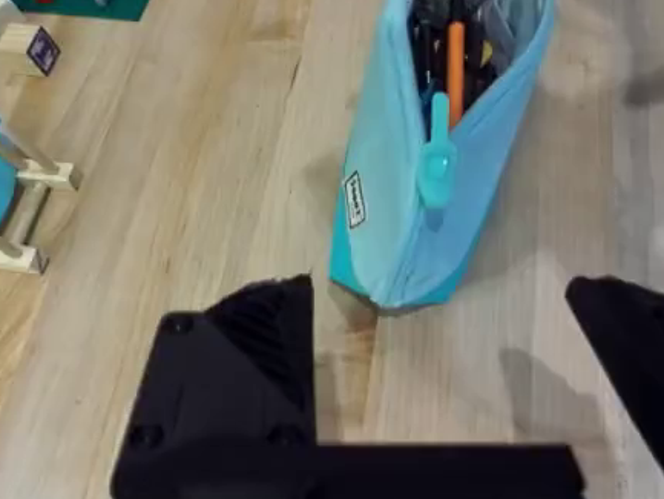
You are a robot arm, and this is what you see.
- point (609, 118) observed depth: 38.3 centimeters
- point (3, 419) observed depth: 34.7 centimeters
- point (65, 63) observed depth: 46.4 centimeters
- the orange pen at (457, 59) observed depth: 35.4 centimeters
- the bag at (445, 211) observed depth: 29.4 centimeters
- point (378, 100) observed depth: 31.5 centimeters
